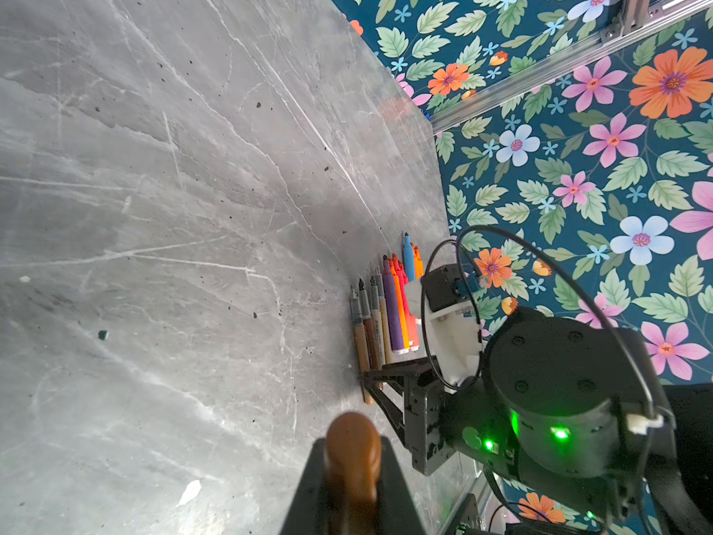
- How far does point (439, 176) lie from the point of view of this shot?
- The depth is 0.754 m.
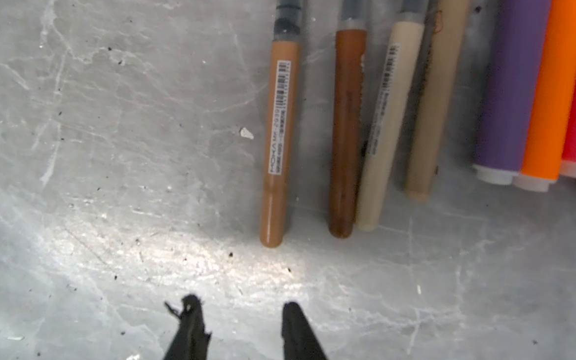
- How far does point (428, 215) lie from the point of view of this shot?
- The depth is 0.158 m.
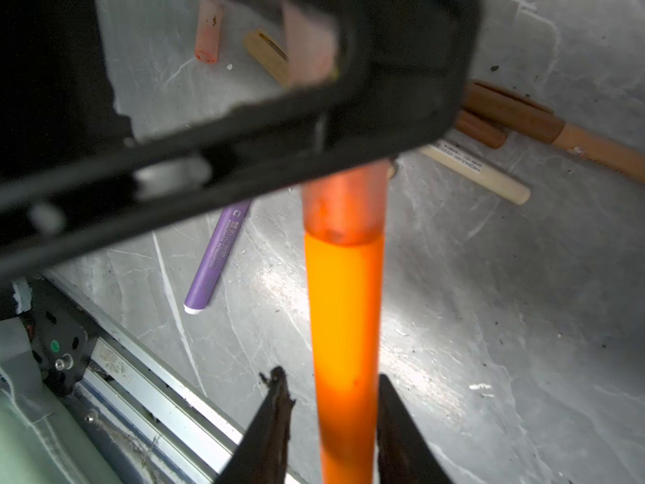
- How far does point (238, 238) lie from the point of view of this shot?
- The depth is 0.208 m.
